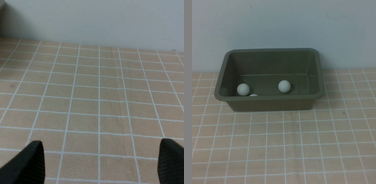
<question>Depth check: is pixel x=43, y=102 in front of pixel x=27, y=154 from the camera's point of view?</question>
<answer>No.</answer>
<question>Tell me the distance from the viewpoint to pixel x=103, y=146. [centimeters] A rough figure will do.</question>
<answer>Approximately 32 centimeters.</answer>
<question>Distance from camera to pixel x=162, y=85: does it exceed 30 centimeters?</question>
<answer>Yes.</answer>
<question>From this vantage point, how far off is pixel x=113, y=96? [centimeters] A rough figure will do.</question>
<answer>I'd estimate 41 centimeters.</answer>
